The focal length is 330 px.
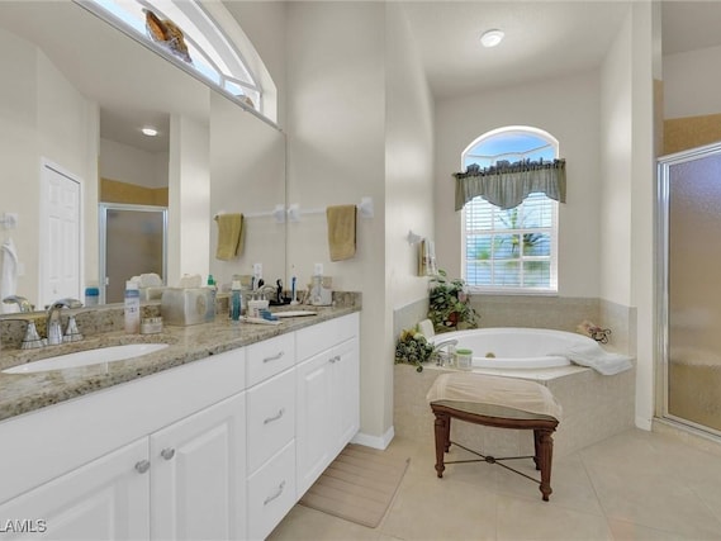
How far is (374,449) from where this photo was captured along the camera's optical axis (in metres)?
2.10

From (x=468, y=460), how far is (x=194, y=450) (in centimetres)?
161

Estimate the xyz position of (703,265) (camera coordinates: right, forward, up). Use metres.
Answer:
(2.29, 2.19, 0.03)

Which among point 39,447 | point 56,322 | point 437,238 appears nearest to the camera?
point 39,447

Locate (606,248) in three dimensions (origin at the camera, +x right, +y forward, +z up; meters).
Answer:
(2.27, 3.03, 0.20)

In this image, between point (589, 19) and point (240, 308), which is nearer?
point (240, 308)

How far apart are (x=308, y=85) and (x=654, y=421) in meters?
3.37

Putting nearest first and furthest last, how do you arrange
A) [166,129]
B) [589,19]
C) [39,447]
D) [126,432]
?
[39,447]
[126,432]
[166,129]
[589,19]

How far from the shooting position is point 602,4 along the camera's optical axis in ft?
7.91

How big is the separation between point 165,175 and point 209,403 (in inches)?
44.6

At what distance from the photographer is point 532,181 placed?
3.40m

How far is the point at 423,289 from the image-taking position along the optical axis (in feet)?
10.4

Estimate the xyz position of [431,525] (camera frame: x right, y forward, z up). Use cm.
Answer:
(32, 149, -115)

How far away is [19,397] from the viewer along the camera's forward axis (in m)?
0.65

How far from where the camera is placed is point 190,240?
1.74 metres

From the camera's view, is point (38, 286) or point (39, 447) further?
point (38, 286)

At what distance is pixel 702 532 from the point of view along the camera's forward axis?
1433 mm

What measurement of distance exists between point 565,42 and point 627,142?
40.7 inches

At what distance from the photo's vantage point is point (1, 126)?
1036 mm

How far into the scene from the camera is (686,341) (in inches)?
88.7

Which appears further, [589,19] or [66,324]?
[589,19]

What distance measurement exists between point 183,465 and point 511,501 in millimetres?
1545

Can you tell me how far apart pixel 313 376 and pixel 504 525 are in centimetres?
109
